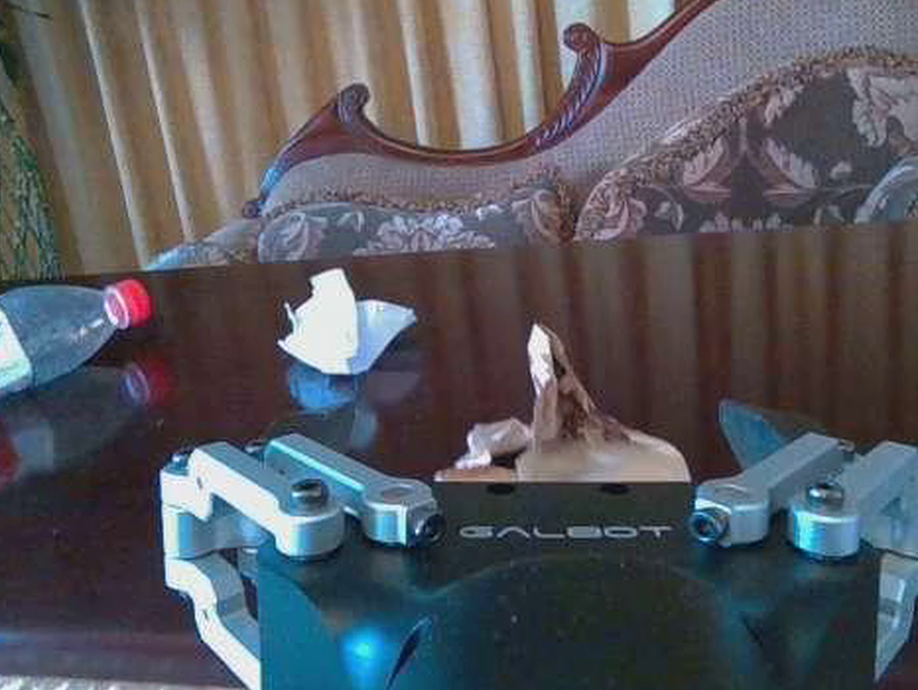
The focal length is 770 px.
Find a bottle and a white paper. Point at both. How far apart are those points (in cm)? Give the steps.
Bottle: pixel (0, 347), depth ≈ 46.7 cm
White paper: pixel (339, 324), depth ≈ 45.7 cm
Gap across the image ≈ 21.1 cm
Depth gap = 46.7 - 45.7 = 1.0 cm
Distance = √(gap across the image² + depth gap²) = √(21.1² + 1.0²) = 21.1 cm
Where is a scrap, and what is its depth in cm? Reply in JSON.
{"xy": [560, 428], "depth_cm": 35.3}
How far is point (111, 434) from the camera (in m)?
0.43
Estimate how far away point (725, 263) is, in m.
0.56
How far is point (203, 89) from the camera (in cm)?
254.5
